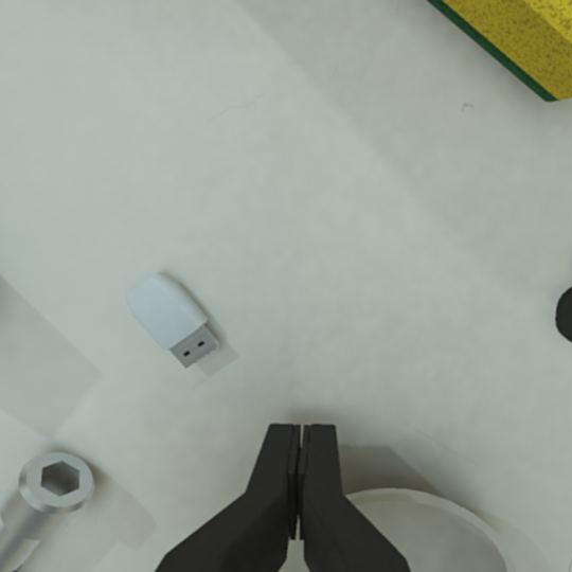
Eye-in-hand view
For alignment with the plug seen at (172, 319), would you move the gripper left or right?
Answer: Left, no doubt.
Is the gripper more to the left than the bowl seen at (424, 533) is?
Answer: Yes
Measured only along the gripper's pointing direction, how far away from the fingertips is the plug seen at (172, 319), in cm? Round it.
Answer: 1 centimeter ahead.
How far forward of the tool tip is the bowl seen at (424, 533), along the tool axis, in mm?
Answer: 16 millimeters forward.
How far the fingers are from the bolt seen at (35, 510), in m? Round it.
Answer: Looks like 0.09 meters.
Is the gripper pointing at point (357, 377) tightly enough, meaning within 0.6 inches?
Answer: No
